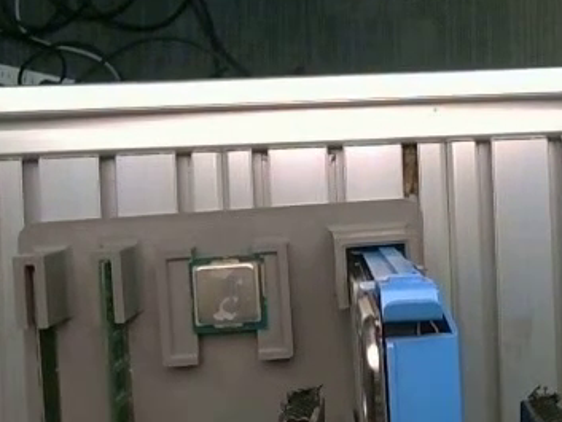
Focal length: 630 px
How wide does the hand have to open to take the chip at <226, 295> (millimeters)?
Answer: 34 mm
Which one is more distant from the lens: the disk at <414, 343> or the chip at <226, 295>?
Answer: The chip
